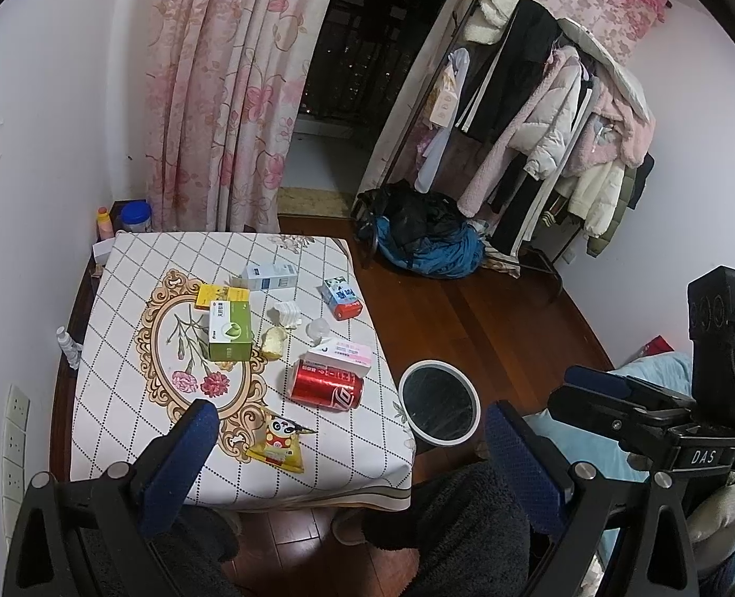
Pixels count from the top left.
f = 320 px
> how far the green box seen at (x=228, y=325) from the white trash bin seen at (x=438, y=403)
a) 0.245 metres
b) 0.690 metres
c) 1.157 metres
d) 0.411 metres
b
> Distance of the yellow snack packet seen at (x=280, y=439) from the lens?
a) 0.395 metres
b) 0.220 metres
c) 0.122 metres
a
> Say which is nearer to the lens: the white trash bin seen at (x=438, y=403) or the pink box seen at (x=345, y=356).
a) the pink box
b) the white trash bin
a
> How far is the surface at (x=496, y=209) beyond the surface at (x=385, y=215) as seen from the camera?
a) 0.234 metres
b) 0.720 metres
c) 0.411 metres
a
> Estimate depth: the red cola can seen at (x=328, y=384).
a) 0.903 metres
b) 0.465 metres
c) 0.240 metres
b
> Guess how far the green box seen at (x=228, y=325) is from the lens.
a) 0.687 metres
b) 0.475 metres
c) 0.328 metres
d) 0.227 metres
b
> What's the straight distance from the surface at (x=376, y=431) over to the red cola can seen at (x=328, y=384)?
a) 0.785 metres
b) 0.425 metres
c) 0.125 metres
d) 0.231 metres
c
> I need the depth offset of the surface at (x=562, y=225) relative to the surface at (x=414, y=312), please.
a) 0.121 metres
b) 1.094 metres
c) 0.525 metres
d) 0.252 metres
c
